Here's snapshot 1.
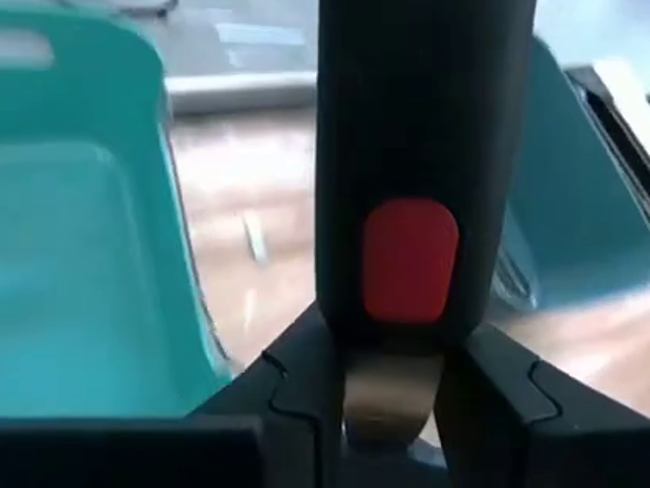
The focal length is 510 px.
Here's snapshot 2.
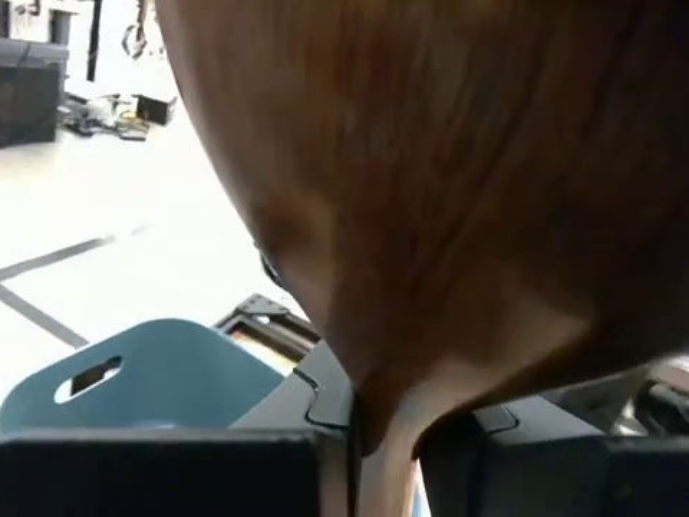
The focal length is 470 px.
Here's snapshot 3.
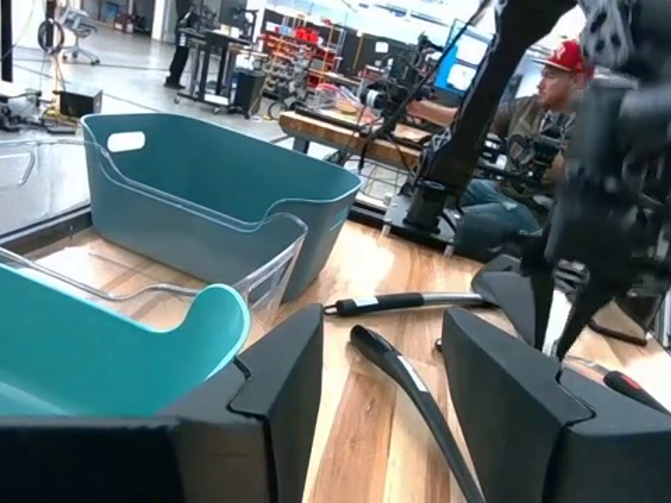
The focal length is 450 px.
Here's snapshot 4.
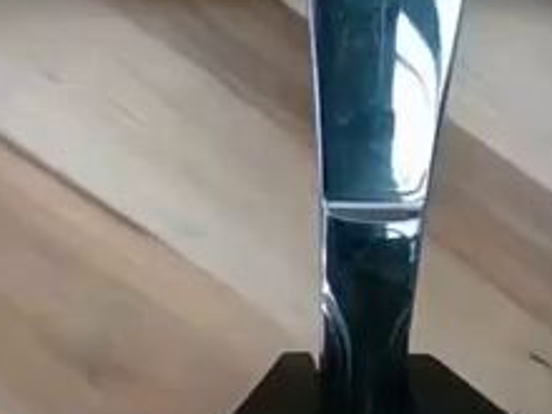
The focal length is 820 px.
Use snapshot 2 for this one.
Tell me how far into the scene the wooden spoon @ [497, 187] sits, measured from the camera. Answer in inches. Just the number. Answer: 2.2
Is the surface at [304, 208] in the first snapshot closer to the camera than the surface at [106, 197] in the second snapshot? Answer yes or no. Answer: yes
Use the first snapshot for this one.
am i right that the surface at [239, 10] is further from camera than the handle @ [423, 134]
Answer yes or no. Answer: yes
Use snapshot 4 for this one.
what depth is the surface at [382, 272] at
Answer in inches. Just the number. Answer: 3.7
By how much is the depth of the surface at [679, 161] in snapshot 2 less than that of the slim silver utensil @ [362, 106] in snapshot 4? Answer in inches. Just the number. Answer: 1.7
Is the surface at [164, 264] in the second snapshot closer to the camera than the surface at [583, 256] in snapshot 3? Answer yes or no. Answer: no
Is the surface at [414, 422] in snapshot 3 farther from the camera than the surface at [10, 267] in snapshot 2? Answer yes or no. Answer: no
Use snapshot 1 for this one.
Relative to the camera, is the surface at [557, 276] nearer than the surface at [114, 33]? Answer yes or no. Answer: no
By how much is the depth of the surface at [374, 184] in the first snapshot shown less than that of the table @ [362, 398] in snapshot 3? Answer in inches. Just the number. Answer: 12.5
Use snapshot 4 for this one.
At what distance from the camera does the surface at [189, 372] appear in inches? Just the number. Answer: 5.6
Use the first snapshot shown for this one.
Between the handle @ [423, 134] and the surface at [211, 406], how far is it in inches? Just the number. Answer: 1.6
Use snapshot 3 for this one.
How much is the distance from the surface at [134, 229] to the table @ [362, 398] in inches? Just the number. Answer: 11.7
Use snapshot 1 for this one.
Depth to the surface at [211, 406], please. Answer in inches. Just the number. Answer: 2.4
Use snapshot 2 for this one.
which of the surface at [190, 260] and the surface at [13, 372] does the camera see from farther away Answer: surface at [190, 260]
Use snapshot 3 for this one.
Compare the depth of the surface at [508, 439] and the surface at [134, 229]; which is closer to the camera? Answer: surface at [508, 439]
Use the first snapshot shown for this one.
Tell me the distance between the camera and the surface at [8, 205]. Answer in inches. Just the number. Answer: 13.9
